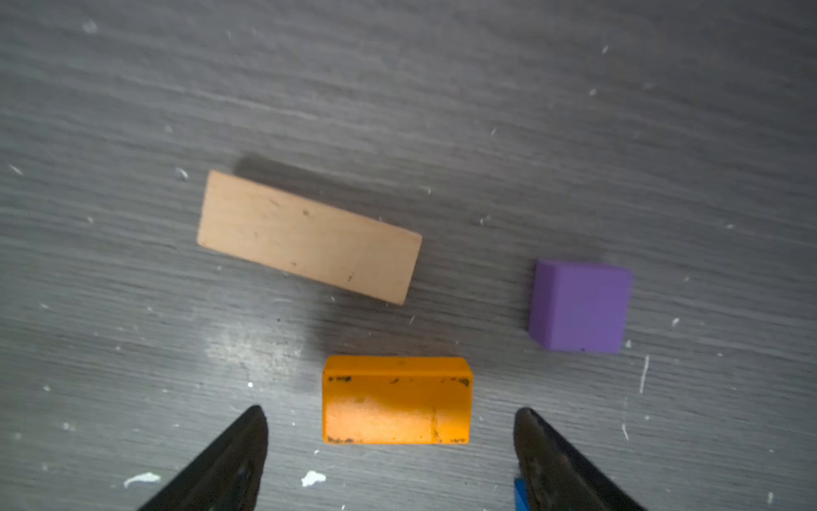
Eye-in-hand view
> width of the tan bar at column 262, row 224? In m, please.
It measures about 0.025 metres.
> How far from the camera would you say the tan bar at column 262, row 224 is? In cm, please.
About 9.8 centimetres from the camera.
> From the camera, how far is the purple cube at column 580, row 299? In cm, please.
Close to 10.5 centimetres.
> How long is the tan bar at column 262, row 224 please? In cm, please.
Roughly 7.4 centimetres at its longest.
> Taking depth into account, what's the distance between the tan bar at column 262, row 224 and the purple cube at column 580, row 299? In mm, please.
Straight line: 116 millimetres.
